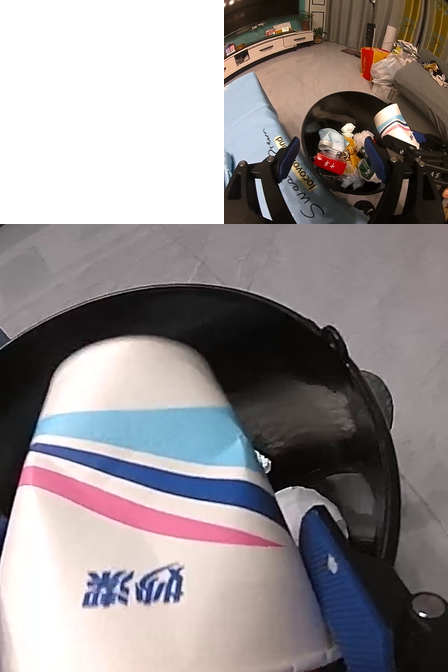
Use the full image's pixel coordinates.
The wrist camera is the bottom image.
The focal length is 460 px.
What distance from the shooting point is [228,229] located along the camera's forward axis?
3.386ft

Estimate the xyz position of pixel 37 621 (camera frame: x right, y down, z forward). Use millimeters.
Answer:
(-35, 35, 80)

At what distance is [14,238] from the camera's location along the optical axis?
141.2cm

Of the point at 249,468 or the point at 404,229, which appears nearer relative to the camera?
the point at 249,468

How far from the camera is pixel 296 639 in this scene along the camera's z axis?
89 mm

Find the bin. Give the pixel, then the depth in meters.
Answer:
(376, 448), 0.142 meters

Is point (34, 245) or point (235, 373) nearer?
point (235, 373)

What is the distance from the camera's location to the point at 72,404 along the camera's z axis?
0.349 ft

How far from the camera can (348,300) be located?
2.584 feet

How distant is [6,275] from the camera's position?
4.130 ft

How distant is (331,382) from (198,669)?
12.5 centimetres

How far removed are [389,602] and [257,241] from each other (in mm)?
1020

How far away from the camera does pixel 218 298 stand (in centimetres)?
20.2

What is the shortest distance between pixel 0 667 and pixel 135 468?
0.170 ft

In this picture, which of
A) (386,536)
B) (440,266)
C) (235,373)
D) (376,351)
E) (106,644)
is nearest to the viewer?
(106,644)

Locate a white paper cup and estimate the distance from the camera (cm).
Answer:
[161, 507], 9.6 cm

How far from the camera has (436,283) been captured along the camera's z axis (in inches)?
29.56

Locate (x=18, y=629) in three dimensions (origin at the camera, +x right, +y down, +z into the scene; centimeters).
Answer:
(-3.9, 3.7, 8.0)

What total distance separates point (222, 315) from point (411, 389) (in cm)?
52.6
